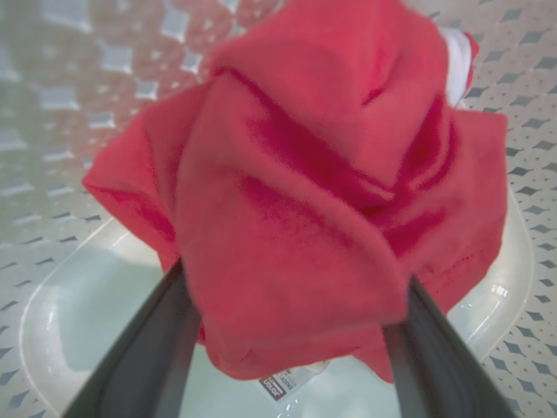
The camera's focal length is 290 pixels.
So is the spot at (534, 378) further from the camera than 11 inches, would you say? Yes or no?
no

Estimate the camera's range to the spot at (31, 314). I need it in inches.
In this image, the depth of the spot at (31, 314) is roughly 4.3 inches.

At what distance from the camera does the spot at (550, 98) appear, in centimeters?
The distance from the camera to the spot at (550, 98) is 10.8 centimeters.

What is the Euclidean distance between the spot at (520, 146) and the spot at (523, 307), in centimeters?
The straight-line distance between the spot at (520, 146) and the spot at (523, 307) is 10.4 centimeters.

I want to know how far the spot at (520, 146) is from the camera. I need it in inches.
The z-distance from the camera to the spot at (520, 146) is 5.2 inches.

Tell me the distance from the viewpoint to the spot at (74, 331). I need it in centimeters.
The distance between the lens and the spot at (74, 331) is 12.7 centimeters.

